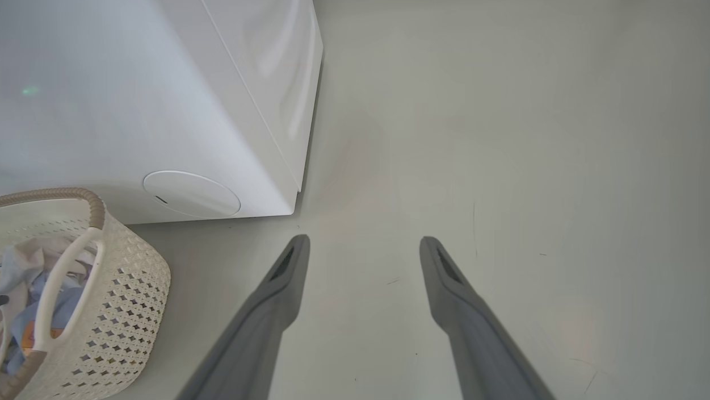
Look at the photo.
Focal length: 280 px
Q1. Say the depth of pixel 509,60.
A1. 467 mm

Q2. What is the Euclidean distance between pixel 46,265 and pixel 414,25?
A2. 722 mm

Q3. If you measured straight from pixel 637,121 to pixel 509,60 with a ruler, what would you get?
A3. 207 mm

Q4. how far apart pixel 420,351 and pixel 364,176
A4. 224 mm

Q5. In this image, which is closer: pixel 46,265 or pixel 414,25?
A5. pixel 46,265

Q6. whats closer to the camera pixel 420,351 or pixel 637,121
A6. pixel 420,351

